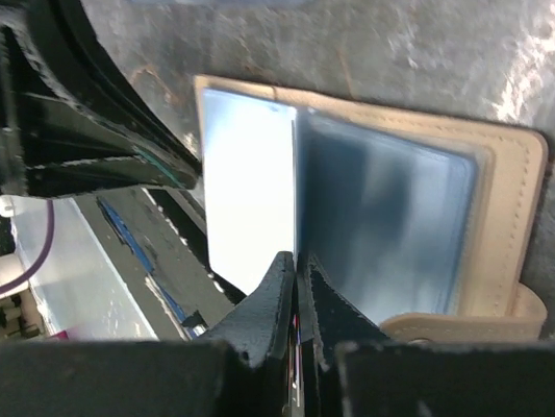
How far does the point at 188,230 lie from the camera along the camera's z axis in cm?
28.3

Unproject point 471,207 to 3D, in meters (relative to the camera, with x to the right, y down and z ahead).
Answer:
(0.053, 0.000, 0.121)

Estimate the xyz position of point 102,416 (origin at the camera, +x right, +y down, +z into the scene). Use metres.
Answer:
(-0.012, 0.014, 0.031)

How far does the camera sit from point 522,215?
4.38 inches

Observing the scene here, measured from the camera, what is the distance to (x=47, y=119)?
192 mm

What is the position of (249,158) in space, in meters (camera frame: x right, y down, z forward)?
(-0.012, -0.021, 0.191)

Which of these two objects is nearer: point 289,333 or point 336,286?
point 289,333

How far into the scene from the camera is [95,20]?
31.4 centimetres

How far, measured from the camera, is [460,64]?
0.386 feet

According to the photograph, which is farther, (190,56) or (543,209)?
(190,56)

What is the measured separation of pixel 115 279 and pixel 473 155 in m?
0.365

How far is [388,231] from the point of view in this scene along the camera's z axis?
0.473 feet

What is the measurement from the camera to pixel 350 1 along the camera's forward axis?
14.1cm

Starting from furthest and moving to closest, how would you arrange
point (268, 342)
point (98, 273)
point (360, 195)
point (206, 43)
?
1. point (98, 273)
2. point (206, 43)
3. point (360, 195)
4. point (268, 342)

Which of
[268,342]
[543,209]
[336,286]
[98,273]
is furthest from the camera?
[98,273]

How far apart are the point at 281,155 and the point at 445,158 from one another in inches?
2.71

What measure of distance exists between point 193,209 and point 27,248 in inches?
25.54

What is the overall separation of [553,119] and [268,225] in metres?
0.116

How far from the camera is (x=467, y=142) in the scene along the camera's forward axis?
0.390ft

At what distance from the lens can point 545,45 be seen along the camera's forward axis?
10.0 cm

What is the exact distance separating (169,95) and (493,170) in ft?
0.623

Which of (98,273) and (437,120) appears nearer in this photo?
(437,120)
